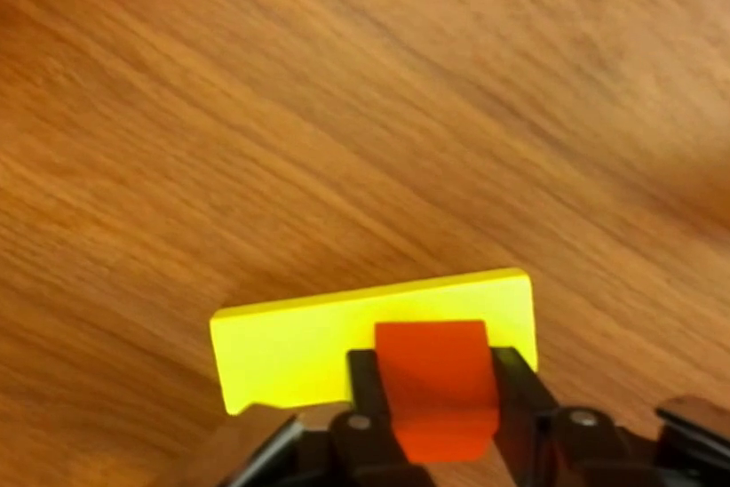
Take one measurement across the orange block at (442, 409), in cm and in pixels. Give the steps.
Physical span ≈ 3.6 cm
Endpoints: (428, 322), (451, 460)
Span in pixels = √((451 - 428)² + (460 - 322)²) = 140 px
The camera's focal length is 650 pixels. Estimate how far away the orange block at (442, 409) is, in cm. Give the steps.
Distance = focal length × physical span / span in pixels = 650 × 3.6 / 140 = 16.7 cm
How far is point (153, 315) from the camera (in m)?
0.20
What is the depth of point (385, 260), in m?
0.20
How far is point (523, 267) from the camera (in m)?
0.20
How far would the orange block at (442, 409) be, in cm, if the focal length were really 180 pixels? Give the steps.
Distance = focal length × physical span / span in pixels = 180 × 3.6 / 140 = 4.6 cm
